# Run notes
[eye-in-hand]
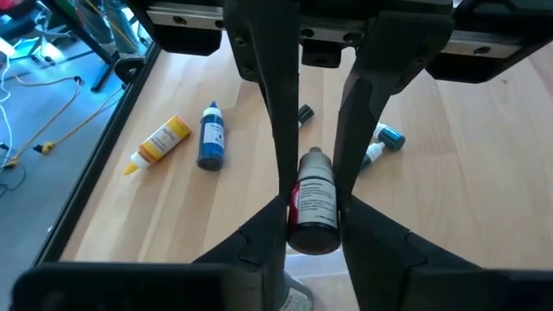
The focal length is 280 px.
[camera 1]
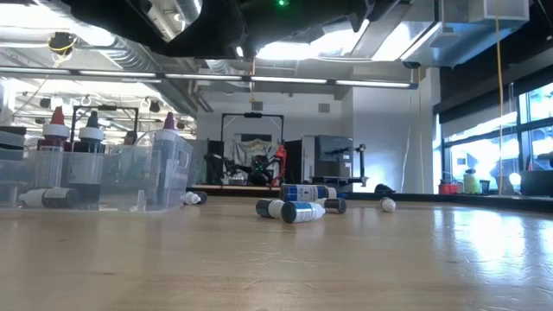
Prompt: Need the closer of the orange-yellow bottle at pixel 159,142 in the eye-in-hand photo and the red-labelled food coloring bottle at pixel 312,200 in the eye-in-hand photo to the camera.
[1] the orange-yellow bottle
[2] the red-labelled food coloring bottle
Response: 2

